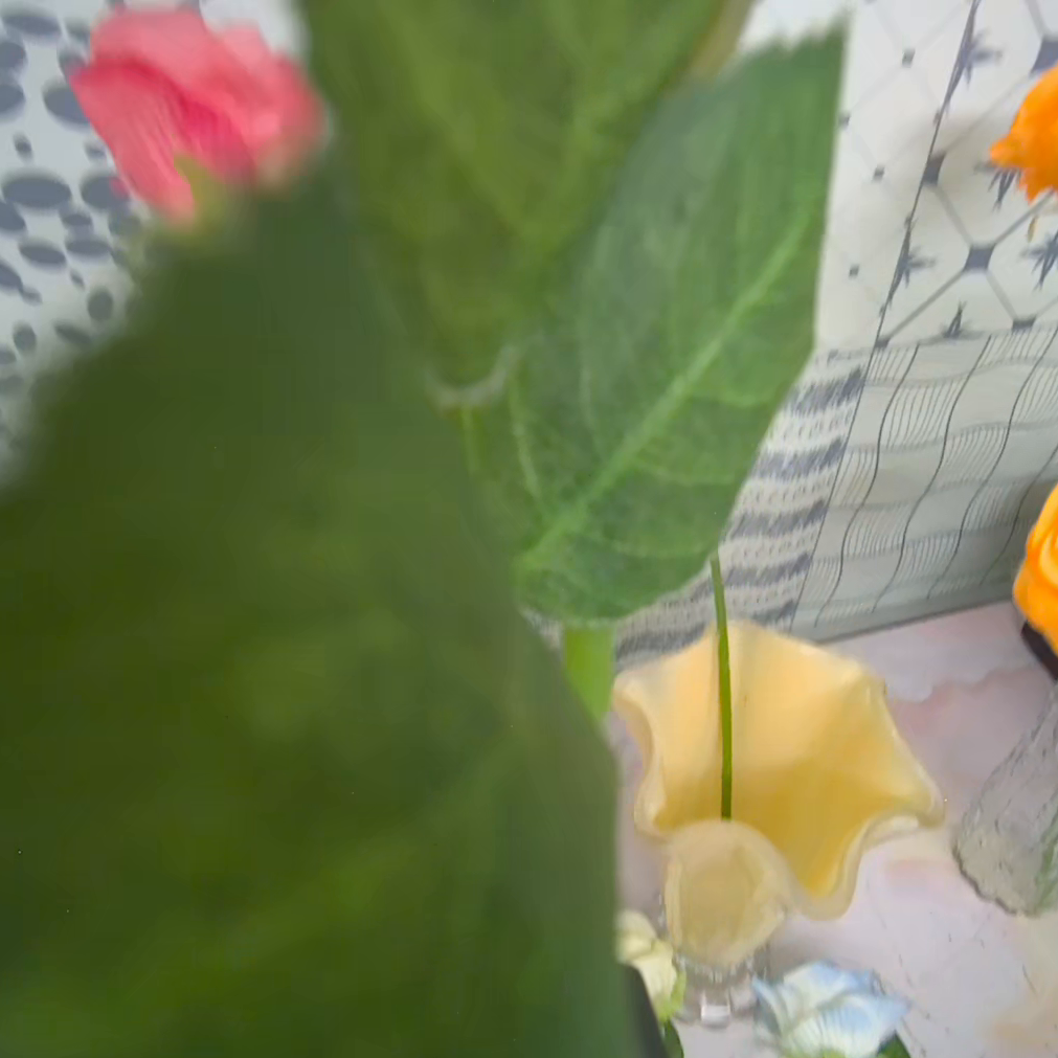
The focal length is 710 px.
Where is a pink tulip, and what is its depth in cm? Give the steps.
Pixel: (184, 89)
Opposite edges: (108, 146), (277, 53)
Apparent size = √((277 − 108)² + (146 − 53)²) = 193 px
Real size ≈ 6.0 cm
Distance = focal length × real size / apparent size = 710 × 6.0 / 193 = 22.1 cm
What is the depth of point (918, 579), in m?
0.734
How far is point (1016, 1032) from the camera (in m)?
0.452
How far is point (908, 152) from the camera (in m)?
0.447
